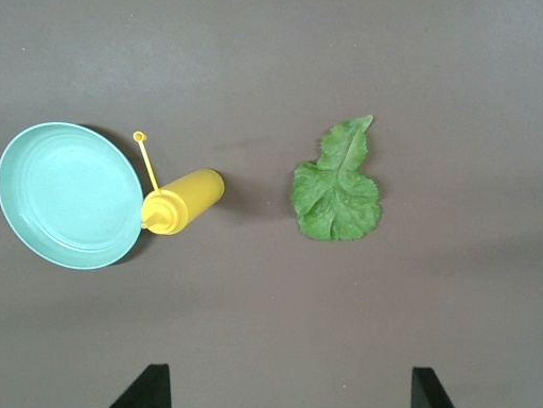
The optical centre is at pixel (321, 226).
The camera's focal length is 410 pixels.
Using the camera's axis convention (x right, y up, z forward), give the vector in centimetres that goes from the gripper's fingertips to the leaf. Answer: (2.7, 9.6, 36.9)
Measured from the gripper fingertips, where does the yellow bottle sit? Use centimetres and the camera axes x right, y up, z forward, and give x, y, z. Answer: (-13.6, 8.2, 24.3)
